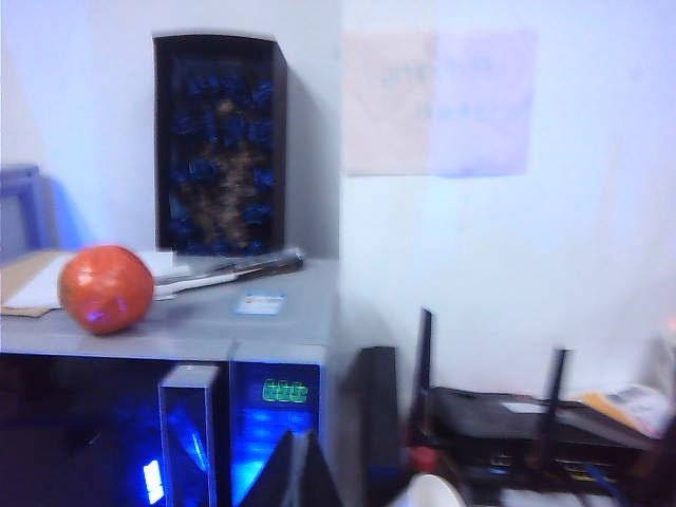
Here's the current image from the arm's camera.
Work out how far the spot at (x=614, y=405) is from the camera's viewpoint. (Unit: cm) 78.6
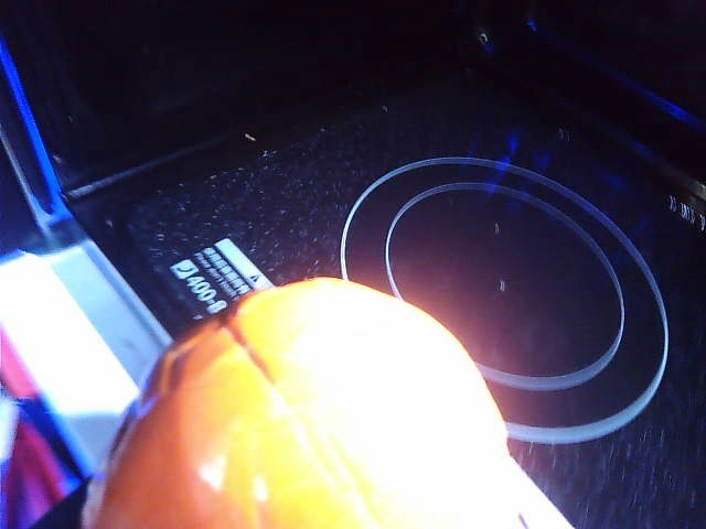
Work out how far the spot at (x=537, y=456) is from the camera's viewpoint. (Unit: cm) 19.2
